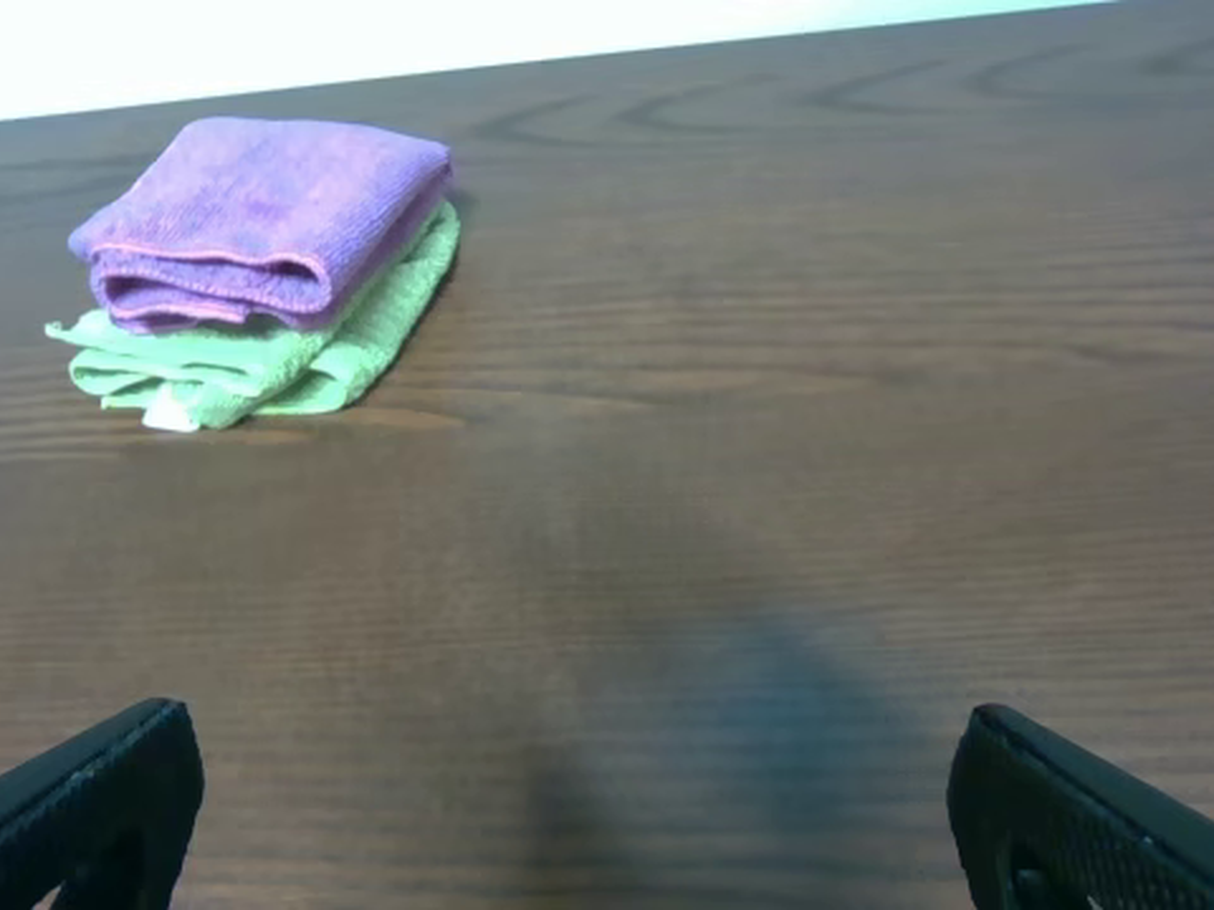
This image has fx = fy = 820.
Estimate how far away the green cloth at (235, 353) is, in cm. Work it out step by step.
Physical span ≈ 14.6 cm
Opposite edges: (95, 396), (431, 294)
Span in pixels = sqrt((431 - 95)^2 + (396 - 294)^2) = 351 px
Depth = focal length * physical span / span in pixels = 820 * 14.6 / 351 = 34.1 cm
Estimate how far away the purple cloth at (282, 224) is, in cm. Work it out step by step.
Physical span ≈ 13.2 cm
Opposite edges: (84, 224), (421, 224)
Span in pixels = 421 - 84 = 337 px
Depth = focal length * physical span / span in pixels = 820 * 13.2 / 337 = 32.1 cm
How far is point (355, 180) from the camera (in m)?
0.336
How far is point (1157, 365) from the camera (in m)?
0.308
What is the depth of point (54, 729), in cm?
24.4
